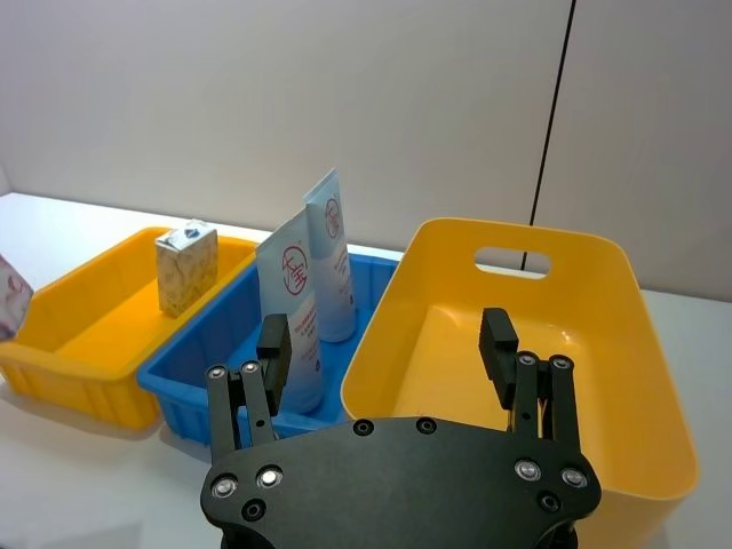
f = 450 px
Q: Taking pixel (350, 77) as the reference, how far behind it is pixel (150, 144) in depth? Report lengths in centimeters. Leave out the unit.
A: 13.6
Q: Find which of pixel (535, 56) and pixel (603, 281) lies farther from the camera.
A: pixel (535, 56)
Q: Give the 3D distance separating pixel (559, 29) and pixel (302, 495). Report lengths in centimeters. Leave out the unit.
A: 50.3
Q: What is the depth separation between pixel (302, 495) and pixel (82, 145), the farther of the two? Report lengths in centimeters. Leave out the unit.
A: 60.8
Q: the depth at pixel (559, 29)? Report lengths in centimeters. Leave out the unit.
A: 45.1
